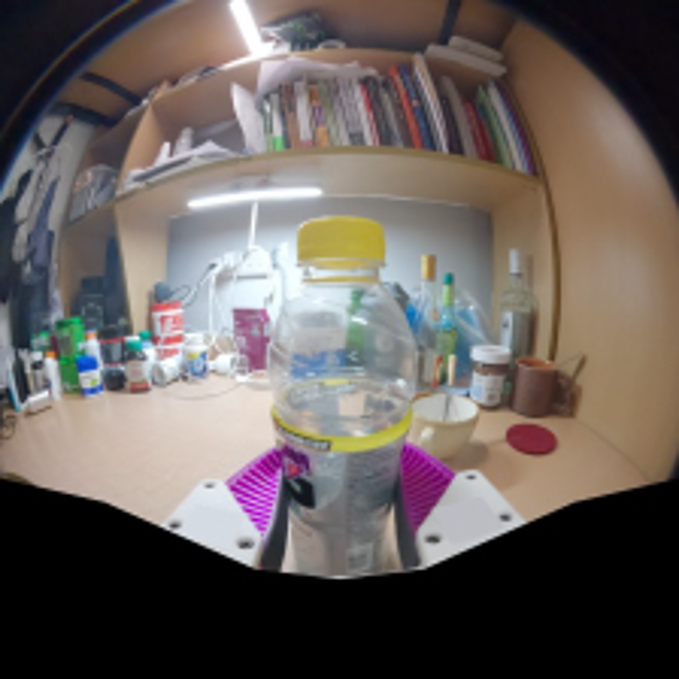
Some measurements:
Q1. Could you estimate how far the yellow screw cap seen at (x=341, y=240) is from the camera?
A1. 3.6 in

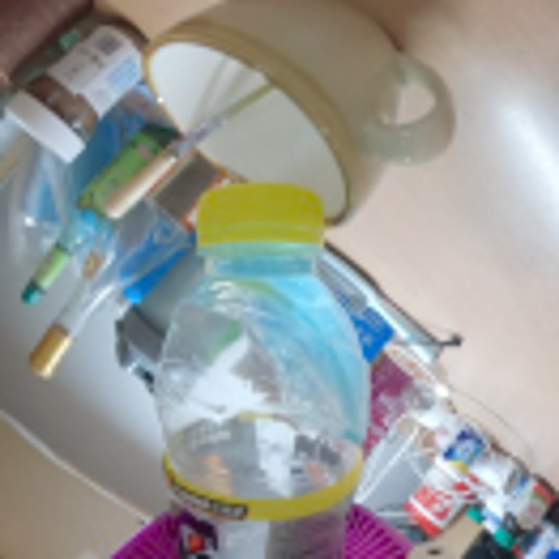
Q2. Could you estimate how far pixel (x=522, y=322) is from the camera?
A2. 8.3 in

